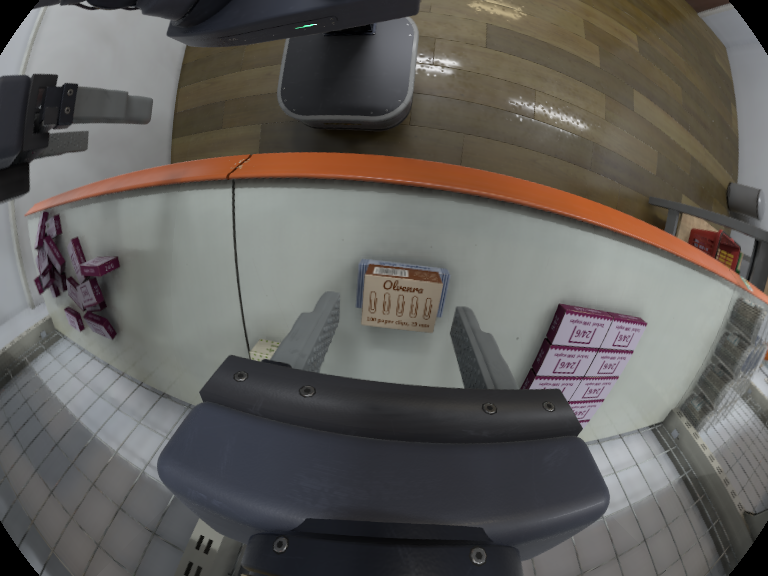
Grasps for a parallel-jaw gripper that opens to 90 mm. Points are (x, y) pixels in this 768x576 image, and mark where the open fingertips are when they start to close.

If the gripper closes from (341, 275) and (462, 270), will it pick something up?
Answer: Yes

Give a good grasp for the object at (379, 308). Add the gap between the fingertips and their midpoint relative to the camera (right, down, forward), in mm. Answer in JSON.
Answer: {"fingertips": [[350, 254], [444, 322]], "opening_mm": 88, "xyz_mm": [12, 2, 197]}

